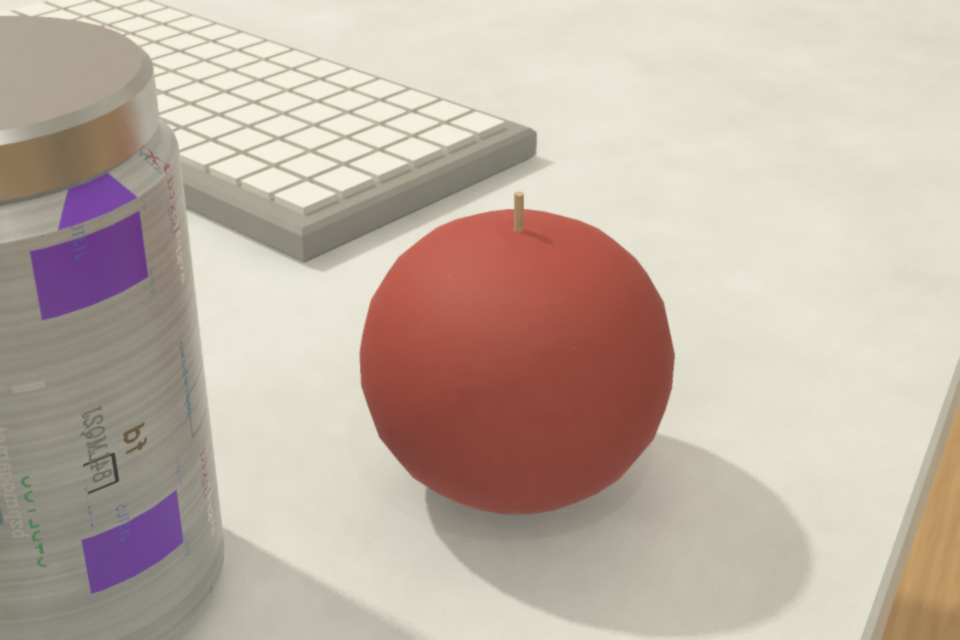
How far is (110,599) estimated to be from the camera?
31.3cm

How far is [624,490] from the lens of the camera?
390mm

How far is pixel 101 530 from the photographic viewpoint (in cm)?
30.4

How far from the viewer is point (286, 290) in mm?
490

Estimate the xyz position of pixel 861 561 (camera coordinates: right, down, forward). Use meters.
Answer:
(0.099, 0.063, 0.364)

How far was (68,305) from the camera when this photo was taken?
277mm

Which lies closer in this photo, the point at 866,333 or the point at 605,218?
the point at 866,333

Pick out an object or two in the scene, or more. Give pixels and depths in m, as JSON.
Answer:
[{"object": "keyboard", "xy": [299, 130], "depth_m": 0.573}]

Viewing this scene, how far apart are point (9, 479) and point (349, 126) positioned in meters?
0.310

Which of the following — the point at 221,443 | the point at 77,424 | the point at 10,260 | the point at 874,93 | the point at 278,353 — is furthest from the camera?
the point at 874,93

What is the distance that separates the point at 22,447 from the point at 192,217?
0.263m

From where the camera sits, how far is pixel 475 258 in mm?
348

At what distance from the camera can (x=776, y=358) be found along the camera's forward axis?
0.451 metres

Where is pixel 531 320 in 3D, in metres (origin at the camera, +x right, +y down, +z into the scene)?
(0.012, 0.000, 0.337)

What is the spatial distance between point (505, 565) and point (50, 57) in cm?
16.7

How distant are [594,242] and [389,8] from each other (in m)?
0.440

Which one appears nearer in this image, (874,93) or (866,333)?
(866,333)

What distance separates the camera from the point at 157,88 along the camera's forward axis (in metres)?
0.612
